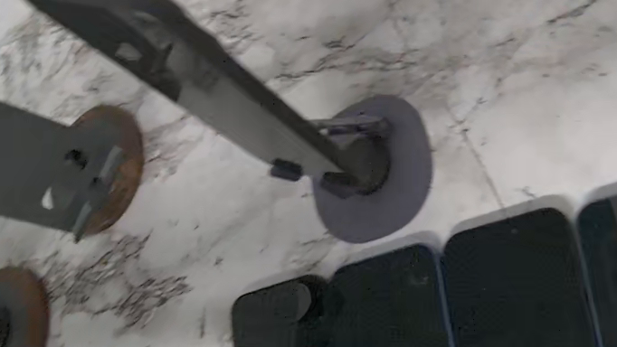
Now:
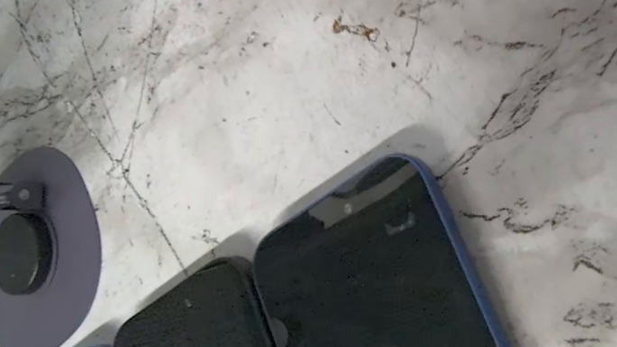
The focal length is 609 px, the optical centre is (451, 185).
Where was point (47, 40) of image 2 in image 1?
[412, 22]
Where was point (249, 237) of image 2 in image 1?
[565, 199]
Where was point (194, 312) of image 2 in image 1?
[519, 238]
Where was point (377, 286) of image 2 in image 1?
out of view
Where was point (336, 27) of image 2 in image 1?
out of view
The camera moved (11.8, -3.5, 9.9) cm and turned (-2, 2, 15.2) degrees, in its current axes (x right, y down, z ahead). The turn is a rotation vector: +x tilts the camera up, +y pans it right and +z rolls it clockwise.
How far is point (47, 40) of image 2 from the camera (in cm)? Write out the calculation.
Same point in image 1: (412, 22)
Lens distortion: small, but non-square pixels can throw off triangulation
Depth by eye ≈ 27.1 cm
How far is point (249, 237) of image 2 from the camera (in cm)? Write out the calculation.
Same point in image 1: (565, 199)
Lens distortion: small
Without the rotation = (565, 199) rotated by (2, -2, -15.2) degrees = (540, 151)
Shift in x = 540 - 249 = 291 px
Pixels from centre = 540 - 451 = 89 px
Depth = (focal length · move right - pixels from centre · move ahead) / shift = (609 · 11.8 - 89 · 9.9) / 291 = (7186.2 - 881.1) / 291 = 6305.1 / 291 = 21.7 cm
